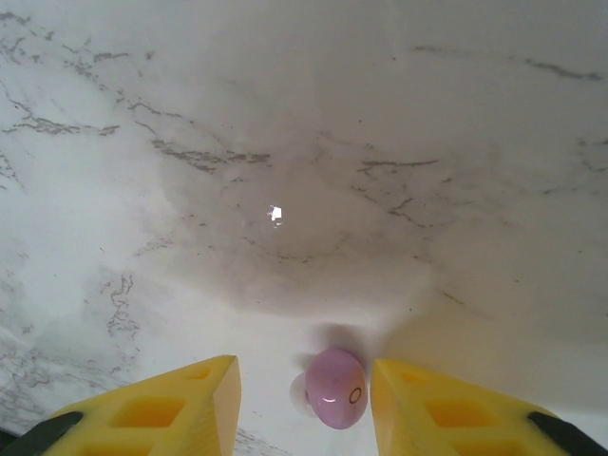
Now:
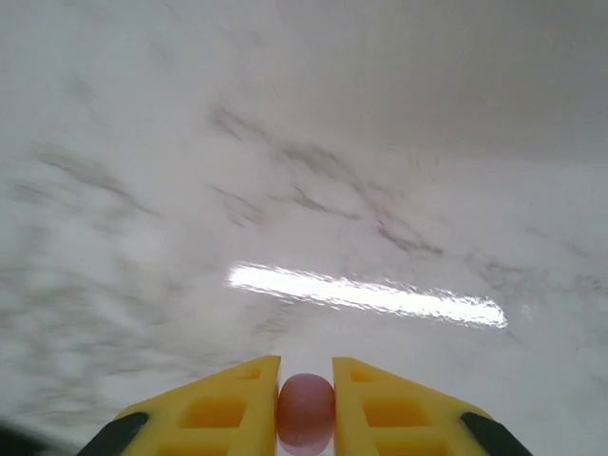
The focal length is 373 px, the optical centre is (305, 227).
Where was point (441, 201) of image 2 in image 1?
[213, 39]
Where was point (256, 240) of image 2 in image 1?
[31, 205]
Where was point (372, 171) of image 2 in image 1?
[76, 17]
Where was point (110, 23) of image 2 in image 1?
out of view
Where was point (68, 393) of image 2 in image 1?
[19, 404]
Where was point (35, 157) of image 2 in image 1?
out of view
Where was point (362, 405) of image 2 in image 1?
on the gripper
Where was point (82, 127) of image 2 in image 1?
out of view
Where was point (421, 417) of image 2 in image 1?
on the gripper
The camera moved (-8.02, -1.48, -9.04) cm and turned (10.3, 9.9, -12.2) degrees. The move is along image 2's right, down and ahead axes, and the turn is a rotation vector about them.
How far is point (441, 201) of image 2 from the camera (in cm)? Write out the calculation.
In image 1: (213, 39)
Lens distortion: small
Without the rotation = (213, 39) rotated by (-10.3, -9.9, 12.2) degrees = (186, 89)
Parallax in x = 186 - 441 = -255 px
Pixels from centre = 186 - 305 = -119 px
Depth = (focal length * move right - pixels from centre * move ahead) / parallax = (373 * (-8.02) - (-119) * (-9.04)) / (-255) = (-2991.46 - 1075.76) / (-255) = -4067.22 / (-255) = 15.9 cm
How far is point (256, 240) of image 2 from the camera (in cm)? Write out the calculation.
In image 1: (31, 205)
Lens distortion: small
Without the rotation = (31, 205) rotated by (-10.3, -9.9, 12.2) degrees = (-74, 200)
Parallax in x = -74 - 256 = -330 px
Pixels from centre = -74 - 305 = -379 px
Depth = (focal length * move right - pixels from centre * move ahead) / parallax = (373 * (-8.02) - (-379) * (-9.04)) / (-330) = (-2991.46 - 3426.16) / (-330) = -6417.62 / (-330) = 19.4 cm
